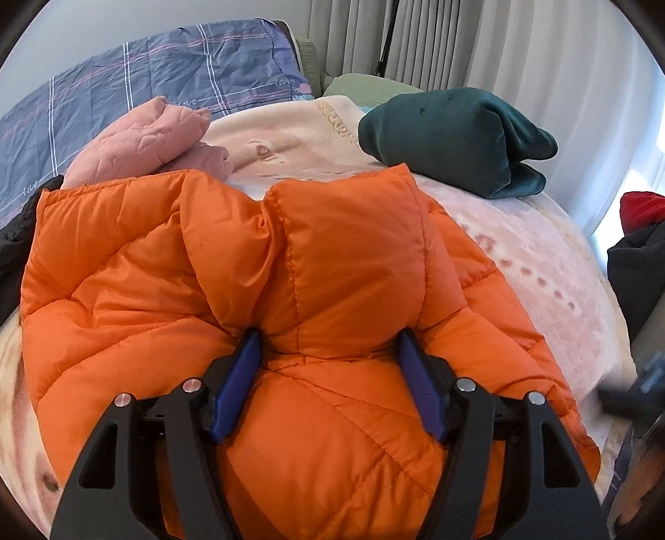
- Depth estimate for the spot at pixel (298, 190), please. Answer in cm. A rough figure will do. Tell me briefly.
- It's about 9 cm away.
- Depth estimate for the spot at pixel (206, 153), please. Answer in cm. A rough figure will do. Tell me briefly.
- It's about 23 cm away.
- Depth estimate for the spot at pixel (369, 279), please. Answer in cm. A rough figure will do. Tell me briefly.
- It's about 10 cm away.
